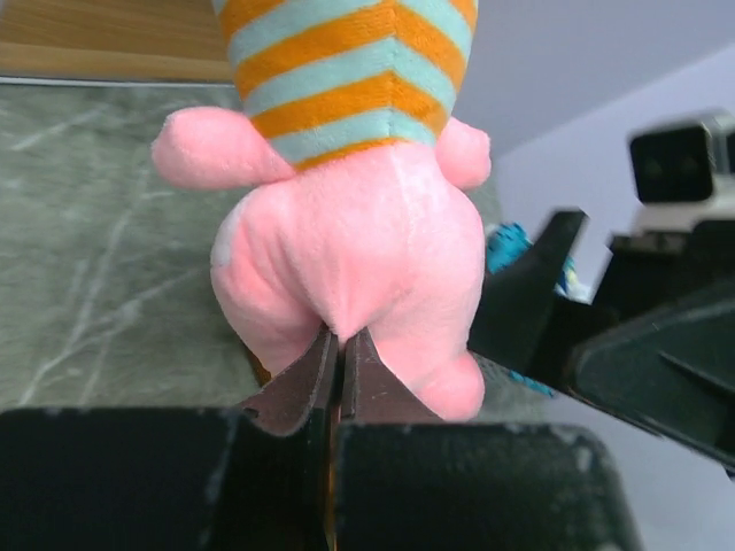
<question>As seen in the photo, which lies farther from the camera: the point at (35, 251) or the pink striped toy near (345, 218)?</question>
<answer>The point at (35, 251)</answer>
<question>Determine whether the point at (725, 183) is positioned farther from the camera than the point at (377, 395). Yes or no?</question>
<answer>Yes</answer>
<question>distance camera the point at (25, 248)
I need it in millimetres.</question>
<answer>287 millimeters</answer>
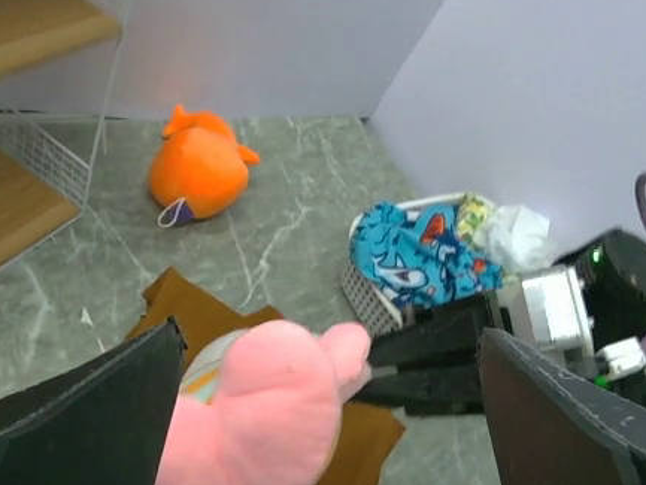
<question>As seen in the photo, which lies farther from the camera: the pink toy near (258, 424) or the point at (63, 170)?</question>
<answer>The point at (63, 170)</answer>
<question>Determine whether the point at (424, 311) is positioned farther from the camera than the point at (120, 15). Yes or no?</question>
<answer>No</answer>
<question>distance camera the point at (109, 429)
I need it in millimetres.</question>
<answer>106 millimeters</answer>
